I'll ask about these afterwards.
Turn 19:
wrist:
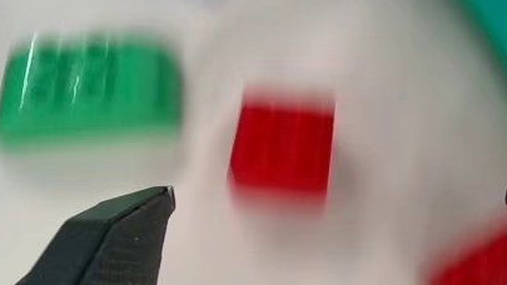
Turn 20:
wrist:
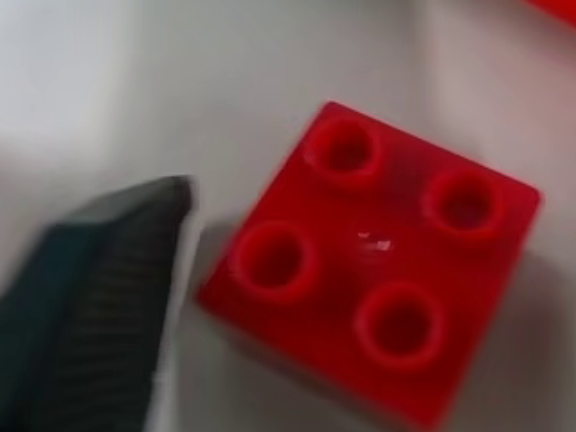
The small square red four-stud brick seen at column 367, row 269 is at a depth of 9 cm.
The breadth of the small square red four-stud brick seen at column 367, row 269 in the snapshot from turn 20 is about 3 cm.
